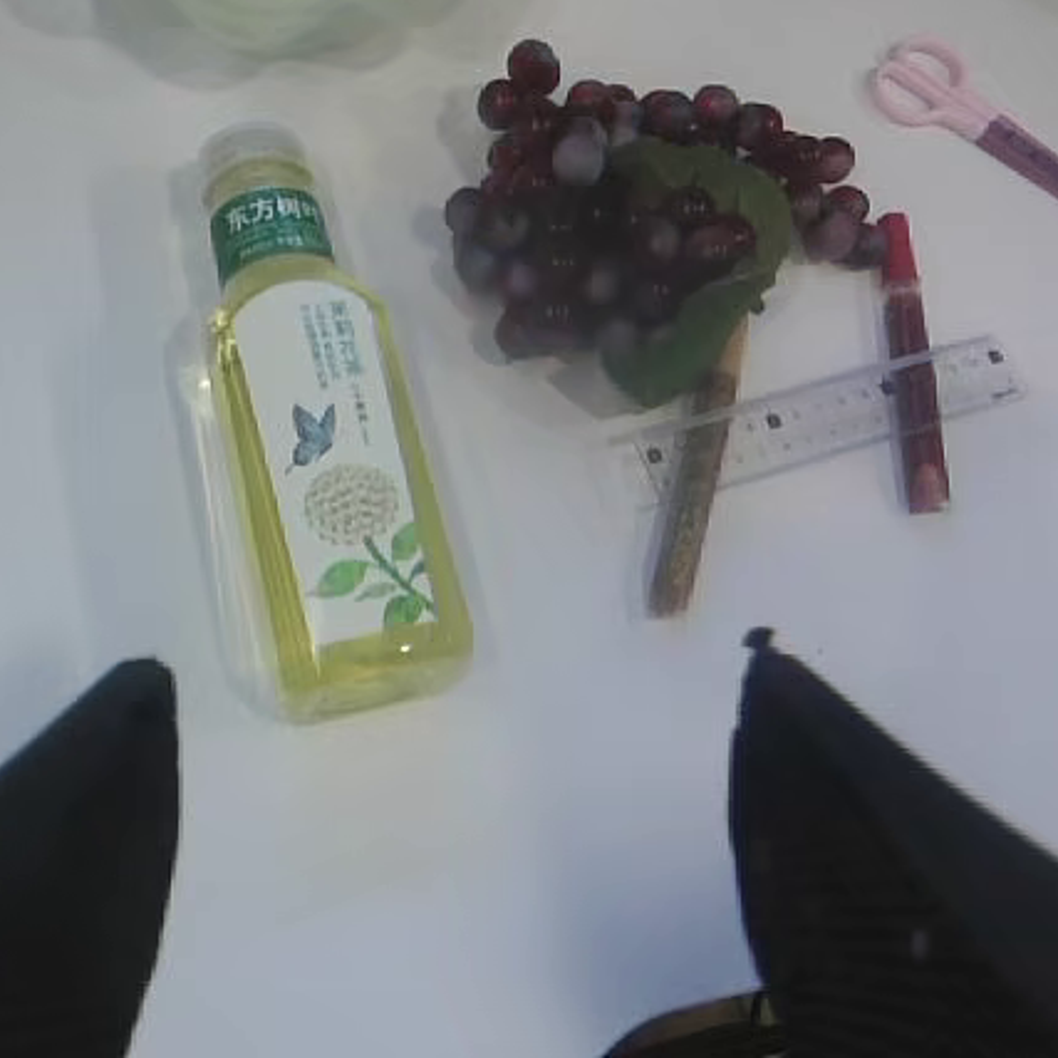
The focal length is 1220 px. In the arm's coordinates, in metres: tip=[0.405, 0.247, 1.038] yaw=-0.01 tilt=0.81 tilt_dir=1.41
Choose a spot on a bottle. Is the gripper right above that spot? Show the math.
Bottle: at (348, 543)
Where the gripper would land: (293, 910)
Gap right in the picture ≈ 0.006 m
Gap up in the picture ≈ 0.096 m
Picture right, in the arm's axes = (cos(yaw), sin(yaw)) = (cos(-0.01), sin(-0.01)) = (1.000, -0.010)
Picture up, in the arm's axes = (-sin(yaw), cos(yaw)) = (0.010, 1.000)
Move = gap right · picture right + gap up · picture up = 0.006 · (1.000, -0.010) + 0.096 · (0.010, 1.000) = (0.007, 0.096) m
Target = tip + move = (0.405, 0.247) + (0.007, 0.096) = (0.412, 0.343) m
Length of the move = √(0.007² + 0.096²) = 0.096 m
Lined up (within 0.02 m)? 0.096 ≥ 0.02, so no
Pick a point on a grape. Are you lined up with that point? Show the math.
Grape: at (536, 68)
Where the gripper would land: (293, 910)
Gap right in the picture ≈ 0.068 m
Gap up in the picture ≈ 0.290 m
Picture right, in the arm's axes = (cos(yaw), sin(yaw)) = (cos(-0.01), sin(-0.01)) = (1.000, -0.010)
Picture up, in the arm's axes = (-sin(yaw), cos(yaw)) = (0.010, 1.000)
Move = gap right · picture right + gap up · picture up = 0.068 · (1.000, -0.010) + 0.290 · (0.010, 1.000) = (0.071, 0.289) m
Target = tip + move = (0.405, 0.247) + (0.071, 0.289) = (0.476, 0.536) m
Length of the move = √(0.071² + 0.289²) = 0.298 m
Lined up (within 0.02 m)? 0.298 ≥ 0.02, so no
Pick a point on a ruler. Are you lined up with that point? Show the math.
Ruler: at (794, 427)
Where the gripper would land: (293, 910)
Gap right in the picture ≈ 0.179 m
Gap up in the picture ≈ 0.176 m
Picture right, in the arm's axes = (cos(yaw), sin(yaw)) = (cos(-0.01), sin(-0.01)) = (1.000, -0.010)
Picture up, in the arm's axes = (-sin(yaw), cos(yaw)) = (0.010, 1.000)
Move = gap right · picture right + gap up · picture up = 0.179 · (1.000, -0.010) + 0.176 · (0.010, 1.000) = (0.181, 0.174) m
Target = tip + move = (0.405, 0.247) + (0.181, 0.174) = (0.586, 0.421) m
Length of the move = √(0.181² + 0.174²) = 0.251 m
Lined up (within 0.02 m)? 0.251 ≥ 0.02, so no
